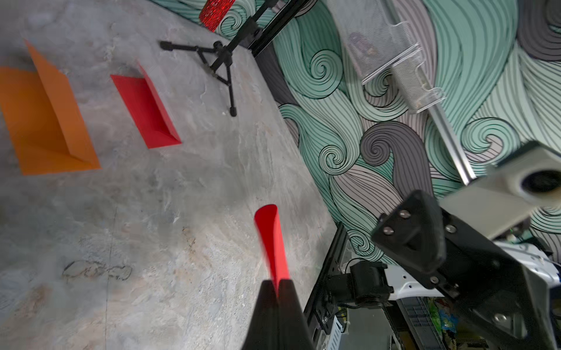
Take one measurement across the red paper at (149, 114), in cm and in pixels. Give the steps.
Physical span ≈ 12.0 cm
Opposite edges: (130, 77), (165, 145)
Span in pixels = √((165 - 130)² + (145 - 77)²) = 76 px
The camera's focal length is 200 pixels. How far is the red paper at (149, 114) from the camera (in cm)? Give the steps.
Depth = focal length × physical span / span in pixels = 200 × 12.0 / 76 = 31.6 cm
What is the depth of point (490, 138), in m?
0.547
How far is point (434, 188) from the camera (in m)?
0.639
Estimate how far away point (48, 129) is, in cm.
22.0
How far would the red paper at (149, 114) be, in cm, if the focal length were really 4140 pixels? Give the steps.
Depth = focal length × physical span / span in pixels = 4140 × 12.0 / 76 = 653.7 cm
